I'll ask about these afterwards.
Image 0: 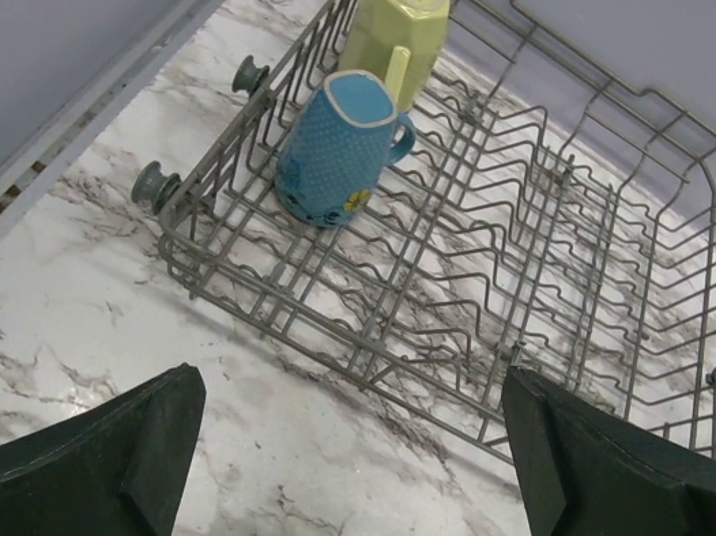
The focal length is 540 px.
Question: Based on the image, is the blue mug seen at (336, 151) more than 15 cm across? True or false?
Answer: False.

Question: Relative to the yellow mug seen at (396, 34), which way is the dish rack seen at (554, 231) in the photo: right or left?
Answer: right

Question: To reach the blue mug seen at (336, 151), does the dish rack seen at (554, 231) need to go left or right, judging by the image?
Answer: left

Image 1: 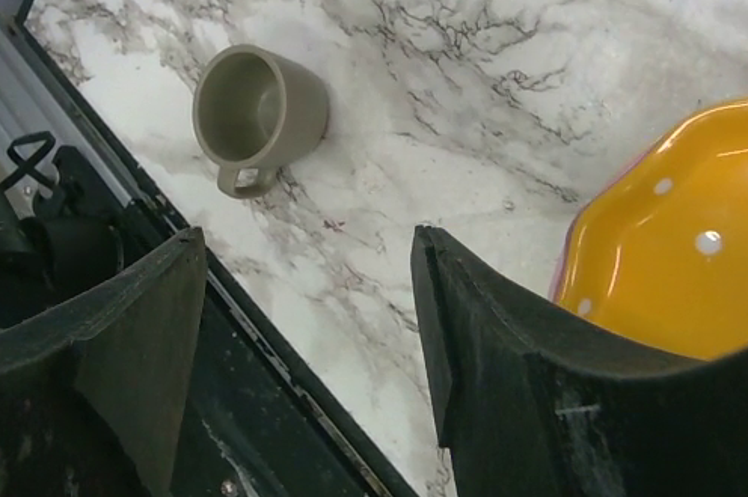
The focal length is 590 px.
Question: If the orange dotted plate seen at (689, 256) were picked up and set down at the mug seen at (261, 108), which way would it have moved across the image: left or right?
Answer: left

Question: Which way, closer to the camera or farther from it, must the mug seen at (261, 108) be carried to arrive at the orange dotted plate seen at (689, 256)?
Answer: closer

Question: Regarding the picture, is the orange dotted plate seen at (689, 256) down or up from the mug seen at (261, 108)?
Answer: down

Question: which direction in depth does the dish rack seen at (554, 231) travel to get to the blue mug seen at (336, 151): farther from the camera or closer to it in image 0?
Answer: closer

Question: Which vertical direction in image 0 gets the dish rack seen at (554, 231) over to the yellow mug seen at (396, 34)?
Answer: up

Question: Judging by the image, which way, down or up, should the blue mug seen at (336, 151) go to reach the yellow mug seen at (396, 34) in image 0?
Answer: up

